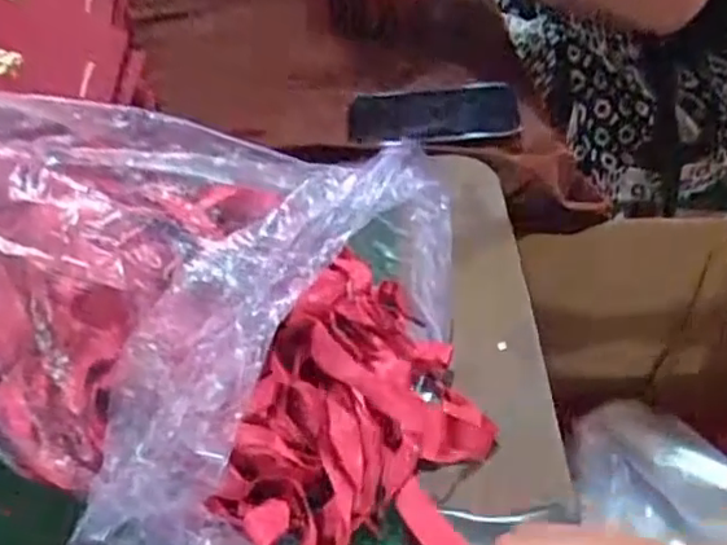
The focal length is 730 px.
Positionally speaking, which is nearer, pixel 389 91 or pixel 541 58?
pixel 389 91

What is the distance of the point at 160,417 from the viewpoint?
385 millimetres

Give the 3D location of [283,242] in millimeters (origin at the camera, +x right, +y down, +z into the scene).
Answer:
(-43, -14, 424)

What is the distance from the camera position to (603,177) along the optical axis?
2.901 ft

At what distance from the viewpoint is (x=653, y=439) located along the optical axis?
779mm

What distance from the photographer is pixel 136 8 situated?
0.885 metres

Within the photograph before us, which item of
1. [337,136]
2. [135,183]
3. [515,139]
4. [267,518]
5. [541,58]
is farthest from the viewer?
[541,58]

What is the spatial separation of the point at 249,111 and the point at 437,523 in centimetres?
47.6

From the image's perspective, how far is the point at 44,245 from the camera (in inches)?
16.31

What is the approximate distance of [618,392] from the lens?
2.935 ft

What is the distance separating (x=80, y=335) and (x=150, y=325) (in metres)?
0.044

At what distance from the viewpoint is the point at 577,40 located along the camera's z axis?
86.2 centimetres

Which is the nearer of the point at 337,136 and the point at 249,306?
the point at 249,306

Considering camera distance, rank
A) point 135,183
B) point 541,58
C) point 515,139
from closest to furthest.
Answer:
point 135,183 < point 515,139 < point 541,58

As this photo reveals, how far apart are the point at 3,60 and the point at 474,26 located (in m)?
0.497

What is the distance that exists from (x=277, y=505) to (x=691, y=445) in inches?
21.97

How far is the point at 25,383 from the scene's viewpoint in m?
0.406

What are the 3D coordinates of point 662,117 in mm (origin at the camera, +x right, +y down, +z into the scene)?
(344, -175, 829)

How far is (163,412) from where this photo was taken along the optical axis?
38.5cm

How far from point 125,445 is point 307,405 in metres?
0.101

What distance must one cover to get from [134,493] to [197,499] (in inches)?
1.32

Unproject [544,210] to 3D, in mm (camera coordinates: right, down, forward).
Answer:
(173, -57, 687)

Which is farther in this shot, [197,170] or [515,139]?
[515,139]
